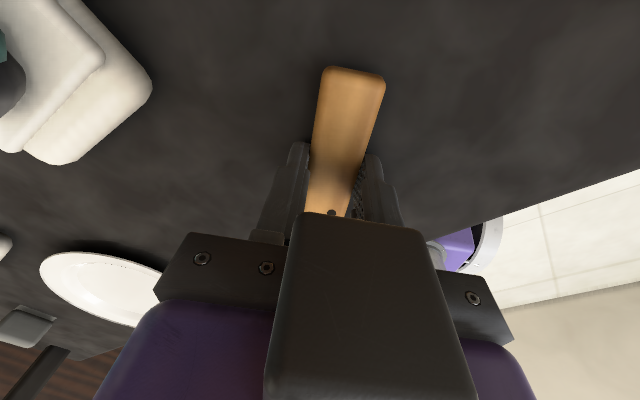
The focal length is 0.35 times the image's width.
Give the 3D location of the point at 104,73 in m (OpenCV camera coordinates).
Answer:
(-0.098, -0.057, 0.110)

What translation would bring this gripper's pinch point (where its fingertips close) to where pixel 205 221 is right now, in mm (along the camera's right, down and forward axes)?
(-104, 39, 46)

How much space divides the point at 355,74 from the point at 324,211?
0.285 feet

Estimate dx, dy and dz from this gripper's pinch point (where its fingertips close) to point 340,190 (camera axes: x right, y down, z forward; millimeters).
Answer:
(5, 15, -1)

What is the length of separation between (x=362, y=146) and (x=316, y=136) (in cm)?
2.6

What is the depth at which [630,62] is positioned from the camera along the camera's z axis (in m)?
0.114

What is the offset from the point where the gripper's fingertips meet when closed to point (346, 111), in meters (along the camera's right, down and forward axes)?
(0.005, -0.023, -0.034)

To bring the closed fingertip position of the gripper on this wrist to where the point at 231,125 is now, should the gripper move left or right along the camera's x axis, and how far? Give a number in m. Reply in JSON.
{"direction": "left", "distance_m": 0.062}

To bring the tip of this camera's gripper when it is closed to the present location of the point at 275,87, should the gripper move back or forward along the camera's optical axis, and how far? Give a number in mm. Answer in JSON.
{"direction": "back", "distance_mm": 26}

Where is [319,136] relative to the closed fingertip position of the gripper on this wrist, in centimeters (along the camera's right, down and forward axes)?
(-0.8, -1.3, -2.4)

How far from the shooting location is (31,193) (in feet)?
0.640

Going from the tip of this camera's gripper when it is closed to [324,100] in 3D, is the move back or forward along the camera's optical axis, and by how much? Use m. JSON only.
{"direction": "back", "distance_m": 0.036}

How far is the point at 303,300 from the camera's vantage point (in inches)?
1.60

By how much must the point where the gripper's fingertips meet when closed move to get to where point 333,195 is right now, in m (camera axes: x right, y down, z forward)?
(0.001, 0.018, 0.002)

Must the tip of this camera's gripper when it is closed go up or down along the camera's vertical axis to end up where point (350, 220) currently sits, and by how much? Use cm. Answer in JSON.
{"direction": "down", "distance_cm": 2.6}

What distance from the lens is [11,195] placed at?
0.198 meters

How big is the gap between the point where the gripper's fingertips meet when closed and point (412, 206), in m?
0.068

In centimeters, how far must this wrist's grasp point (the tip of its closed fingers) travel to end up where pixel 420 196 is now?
6.7

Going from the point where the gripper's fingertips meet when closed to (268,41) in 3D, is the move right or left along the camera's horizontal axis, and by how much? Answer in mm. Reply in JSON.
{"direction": "left", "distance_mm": 33}

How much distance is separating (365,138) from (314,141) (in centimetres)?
2.8
